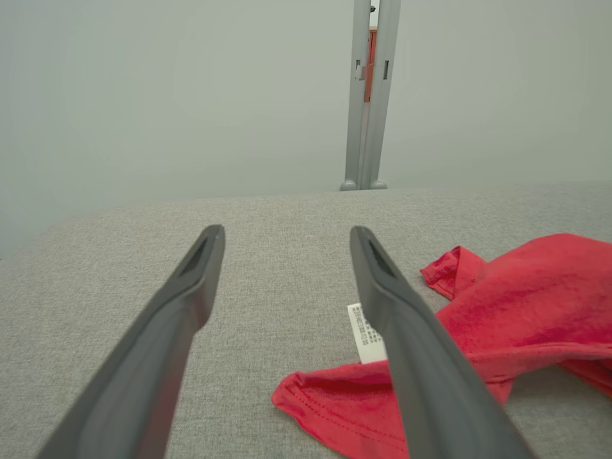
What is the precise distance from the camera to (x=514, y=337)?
17.7 cm

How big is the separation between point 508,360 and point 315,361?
0.358 feet

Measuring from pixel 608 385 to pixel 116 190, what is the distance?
84.1cm

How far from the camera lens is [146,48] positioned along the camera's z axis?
22.20 inches

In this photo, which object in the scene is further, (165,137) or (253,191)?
(253,191)

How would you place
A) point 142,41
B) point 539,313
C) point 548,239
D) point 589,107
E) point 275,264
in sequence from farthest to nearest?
point 589,107
point 142,41
point 275,264
point 548,239
point 539,313

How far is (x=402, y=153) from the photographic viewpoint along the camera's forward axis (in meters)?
0.730

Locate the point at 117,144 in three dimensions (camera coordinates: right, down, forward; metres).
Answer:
(-0.421, -0.189, 0.655)

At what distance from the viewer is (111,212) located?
15.92 inches

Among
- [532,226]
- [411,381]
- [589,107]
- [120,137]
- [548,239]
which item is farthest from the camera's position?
[589,107]

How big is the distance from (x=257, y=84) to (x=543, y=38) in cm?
56.7

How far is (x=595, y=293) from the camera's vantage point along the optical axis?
181mm

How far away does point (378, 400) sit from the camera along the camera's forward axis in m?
0.188

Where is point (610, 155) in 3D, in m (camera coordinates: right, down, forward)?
(0.730, -0.177, 0.779)

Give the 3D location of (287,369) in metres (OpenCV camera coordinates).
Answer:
(-0.012, 0.093, 0.209)

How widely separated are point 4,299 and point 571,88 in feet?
3.313

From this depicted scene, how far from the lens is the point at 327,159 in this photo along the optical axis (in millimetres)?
731

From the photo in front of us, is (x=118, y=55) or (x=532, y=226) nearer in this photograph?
(x=532, y=226)

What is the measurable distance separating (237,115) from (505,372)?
631 millimetres

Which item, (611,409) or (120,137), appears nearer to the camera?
(611,409)

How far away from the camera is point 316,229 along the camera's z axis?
0.344 meters

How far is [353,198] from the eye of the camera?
0.412 metres

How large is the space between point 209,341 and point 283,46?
0.573 metres
